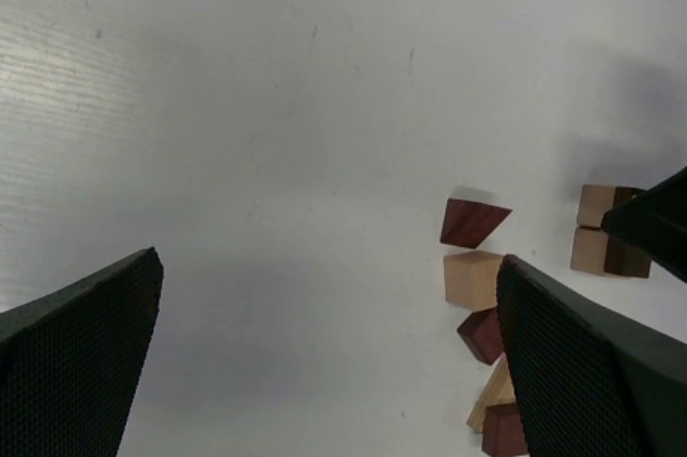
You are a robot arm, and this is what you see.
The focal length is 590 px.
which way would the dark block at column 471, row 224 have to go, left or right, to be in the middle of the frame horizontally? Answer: left
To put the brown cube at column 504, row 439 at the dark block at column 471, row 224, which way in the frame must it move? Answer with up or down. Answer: up
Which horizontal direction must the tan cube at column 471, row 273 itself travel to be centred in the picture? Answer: left
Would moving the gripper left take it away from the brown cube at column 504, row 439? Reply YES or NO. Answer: YES.
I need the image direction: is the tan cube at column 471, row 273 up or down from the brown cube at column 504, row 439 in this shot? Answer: up
